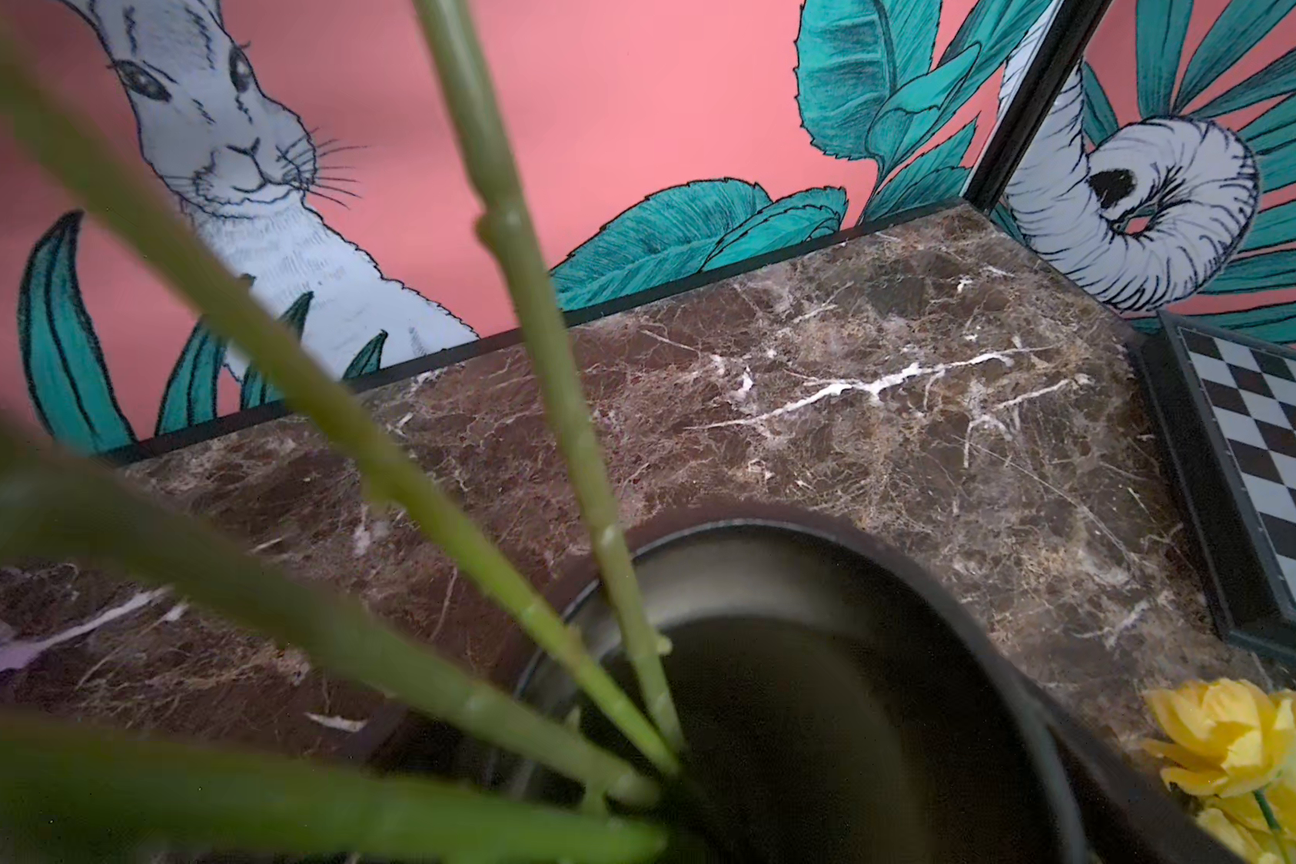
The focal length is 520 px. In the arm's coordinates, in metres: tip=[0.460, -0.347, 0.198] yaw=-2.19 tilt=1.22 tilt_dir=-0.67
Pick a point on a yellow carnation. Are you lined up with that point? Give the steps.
Yellow carnation: pixel (1232, 731)
Where the gripper would land if it went straight down: (659, 808)
Gap right in the picture ≈ 0.233 m
Gap up in the picture ≈ 0.021 m
Picture right, in the arm's axes = (cos(yaw), sin(yaw)) = (cos(-2.19), sin(-2.19)) = (-0.580, -0.814)
Picture up, in the arm's axes = (-sin(yaw), cos(yaw)) = (0.814, -0.580)
Move = gap right · picture right + gap up · picture up = 0.233 · (-0.580, -0.814) + 0.021 · (0.814, -0.580) = (-0.118, -0.202) m
New position = tip + move = (0.460, -0.347) + (-0.118, -0.202) = (0.342, -0.549) m
Distance to move = √((-0.118)² + (-0.202)²) = 0.234 m
Lined up (within 0.02 m)? 0.234 ≥ 0.02, so no
